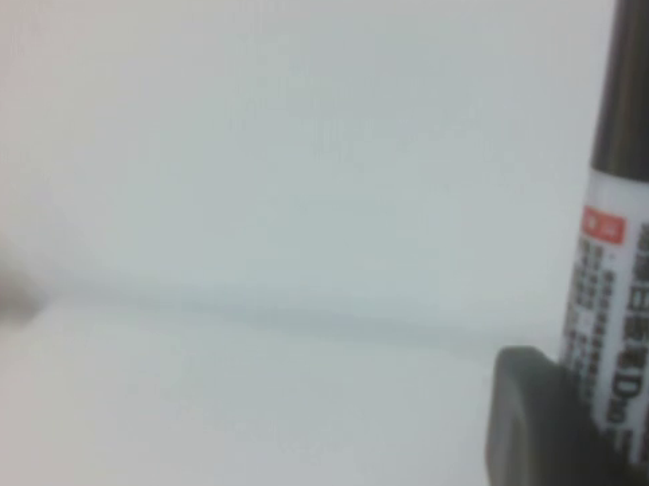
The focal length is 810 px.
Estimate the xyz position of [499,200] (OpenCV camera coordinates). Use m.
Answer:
(0.110, -0.027, 0.524)

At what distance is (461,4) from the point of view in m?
0.468

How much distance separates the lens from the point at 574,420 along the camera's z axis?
3.54 inches

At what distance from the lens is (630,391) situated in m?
0.098

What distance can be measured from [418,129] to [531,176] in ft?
0.246

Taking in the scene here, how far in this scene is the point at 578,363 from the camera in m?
0.102

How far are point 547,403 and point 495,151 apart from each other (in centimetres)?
42.8

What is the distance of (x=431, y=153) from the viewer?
52.5 centimetres

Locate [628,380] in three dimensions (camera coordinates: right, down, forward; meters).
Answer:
(0.035, 0.016, 0.098)

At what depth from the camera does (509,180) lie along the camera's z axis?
0.516m

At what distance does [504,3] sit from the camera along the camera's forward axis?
0.460m

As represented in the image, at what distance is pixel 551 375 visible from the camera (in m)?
0.103

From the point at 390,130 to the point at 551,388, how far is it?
17.18 inches

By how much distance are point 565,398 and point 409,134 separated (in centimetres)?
43.7

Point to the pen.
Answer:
(644, 263)
